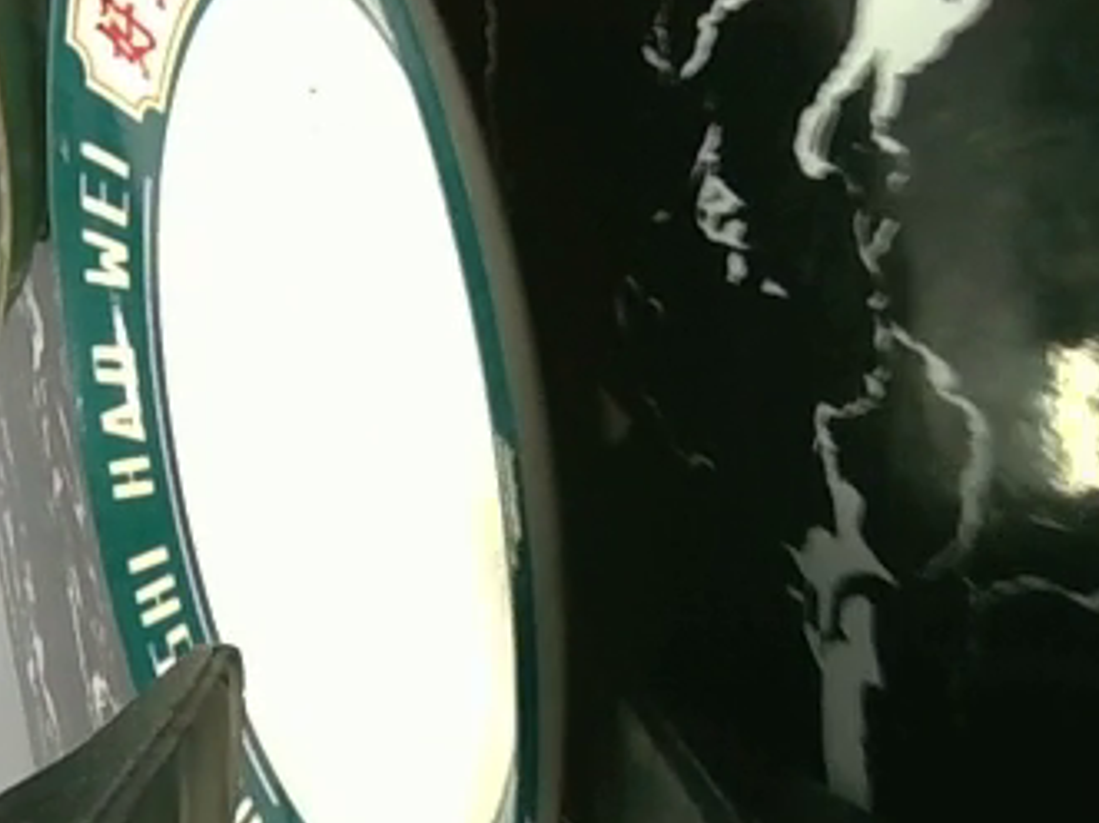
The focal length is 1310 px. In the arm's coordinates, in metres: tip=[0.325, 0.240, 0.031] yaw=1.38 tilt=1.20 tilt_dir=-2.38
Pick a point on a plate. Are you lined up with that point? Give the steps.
Plate: at (297, 333)
Going straight down, the gripper lands at: (583, 646)
Gap right in the image ~ -0.073 m
Gap up in the image ~ 0.029 m
Image right, in the arm's axes = (cos(yaw), sin(yaw)) = (cos(1.38), sin(1.38)) = (0.190, 0.982)
Image up, in the arm's axes = (-sin(yaw), cos(yaw)) = (-0.982, 0.190)
Move = gap right * image right + gap up * image up = -0.073 * (0.190, 0.982) + 0.029 * (-0.982, 0.190) = (-0.042, -0.066) m
Goal = tip + move = (0.325, 0.240) + (-0.042, -0.066) = (0.283, 0.174) m
Length of the move = sqrt((-0.042)**2 + (-0.066)**2) = 0.078 m
Lined up (within 0.02 m)? 0.078 >= 0.02, so no
